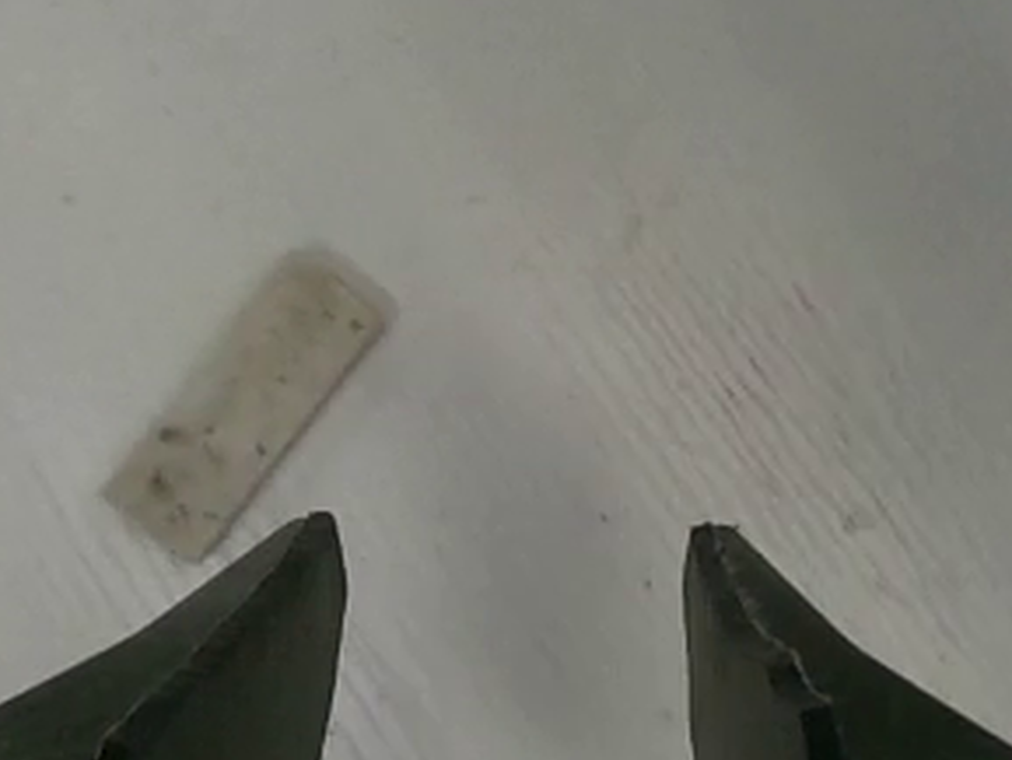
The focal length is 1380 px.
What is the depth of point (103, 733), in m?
0.088
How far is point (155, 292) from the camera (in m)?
0.243
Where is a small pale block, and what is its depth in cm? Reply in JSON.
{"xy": [313, 316], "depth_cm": 23.3}
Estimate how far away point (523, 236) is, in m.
0.244
